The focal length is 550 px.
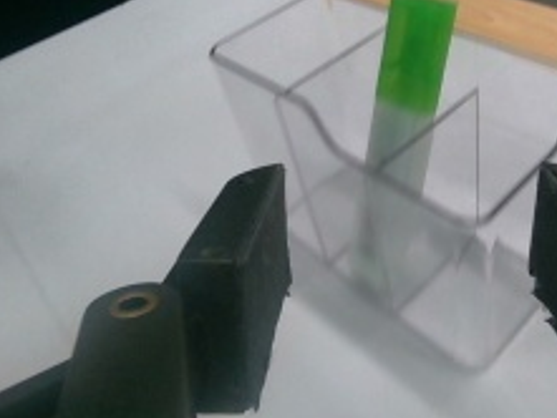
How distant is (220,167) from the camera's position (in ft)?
1.074

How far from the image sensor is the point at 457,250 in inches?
5.96

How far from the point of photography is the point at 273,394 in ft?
0.718

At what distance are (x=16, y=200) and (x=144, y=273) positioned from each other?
120mm

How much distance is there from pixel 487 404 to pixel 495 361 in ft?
0.055

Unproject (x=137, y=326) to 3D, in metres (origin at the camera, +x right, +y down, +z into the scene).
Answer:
(-0.016, 0.013, 0.067)

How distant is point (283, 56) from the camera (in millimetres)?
231

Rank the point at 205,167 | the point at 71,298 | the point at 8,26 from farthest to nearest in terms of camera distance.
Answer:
the point at 8,26, the point at 205,167, the point at 71,298

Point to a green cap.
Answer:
(414, 51)

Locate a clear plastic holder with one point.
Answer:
(422,215)

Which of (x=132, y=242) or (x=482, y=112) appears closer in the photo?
(x=482, y=112)

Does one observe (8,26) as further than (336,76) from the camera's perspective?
Yes

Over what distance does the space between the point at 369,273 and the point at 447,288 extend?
0.047m

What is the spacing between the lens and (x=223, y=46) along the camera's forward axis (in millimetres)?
214

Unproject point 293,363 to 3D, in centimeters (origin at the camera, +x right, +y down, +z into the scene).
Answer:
(0.7, 6.2, 22.5)

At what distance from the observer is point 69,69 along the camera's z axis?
45.8 centimetres

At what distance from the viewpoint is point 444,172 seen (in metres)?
0.218

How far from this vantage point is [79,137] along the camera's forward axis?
38.7cm
